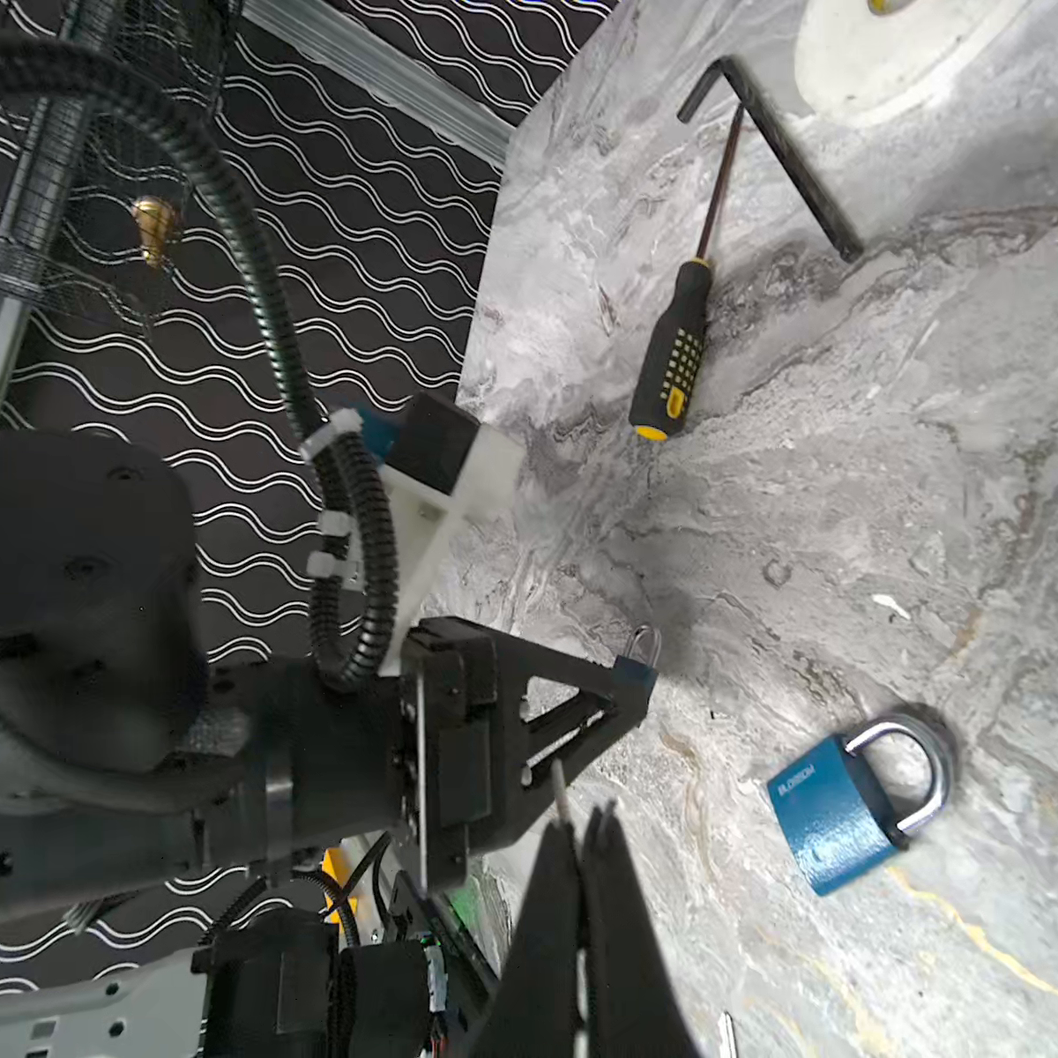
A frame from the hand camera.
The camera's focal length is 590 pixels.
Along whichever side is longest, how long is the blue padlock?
6.2 cm
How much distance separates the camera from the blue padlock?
19.2 cm
